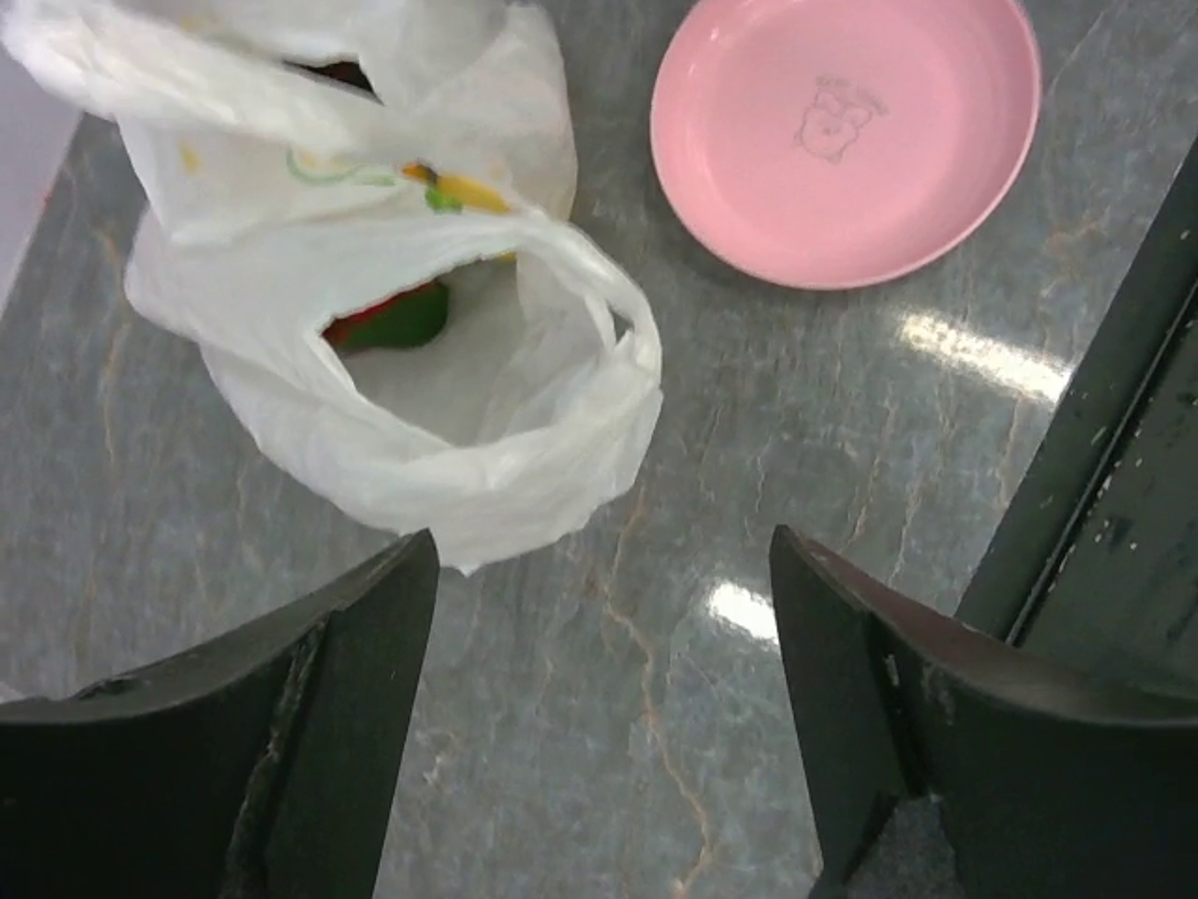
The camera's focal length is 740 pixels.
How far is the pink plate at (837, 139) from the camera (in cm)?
38.2
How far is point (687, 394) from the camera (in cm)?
43.1
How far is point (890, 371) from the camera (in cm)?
40.4
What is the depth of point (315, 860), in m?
0.088
